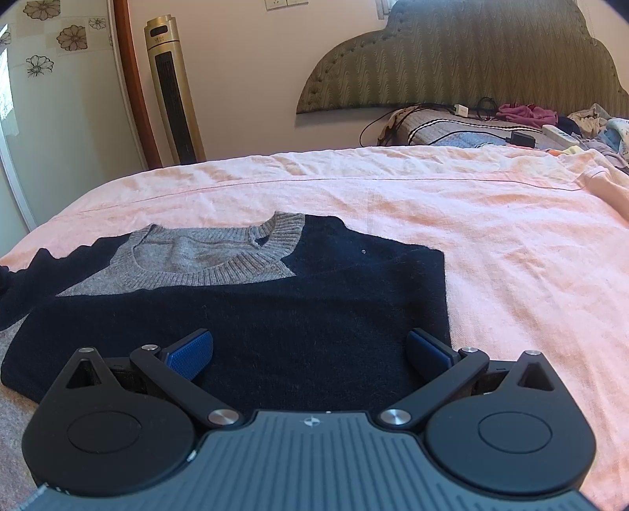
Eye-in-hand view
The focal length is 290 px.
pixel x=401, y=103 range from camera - 38.8 inches
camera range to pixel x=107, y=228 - 13.0 inches
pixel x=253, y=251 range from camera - 9.1 inches
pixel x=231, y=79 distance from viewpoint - 39.2 inches
